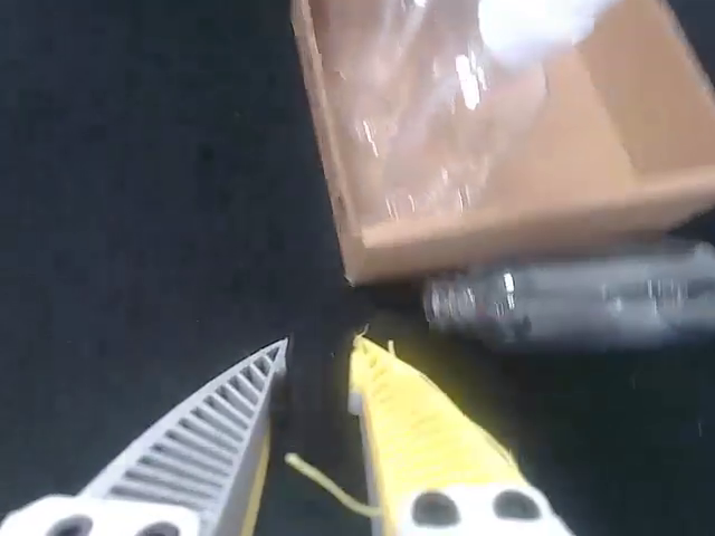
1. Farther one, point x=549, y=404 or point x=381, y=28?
point x=381, y=28
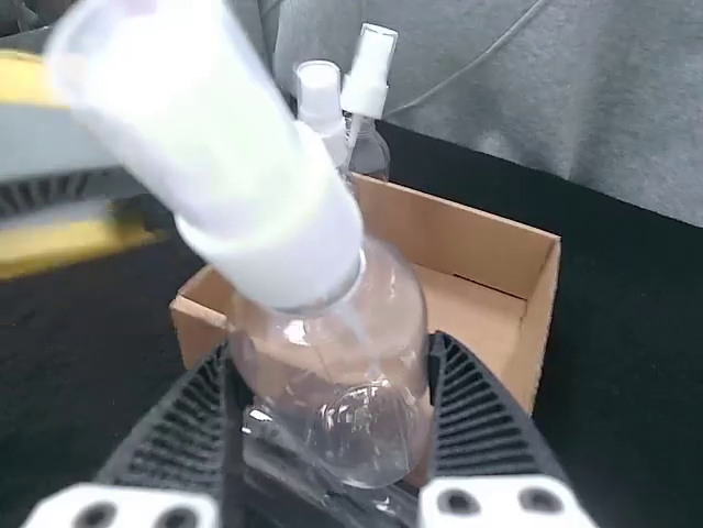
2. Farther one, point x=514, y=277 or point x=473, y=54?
point x=473, y=54
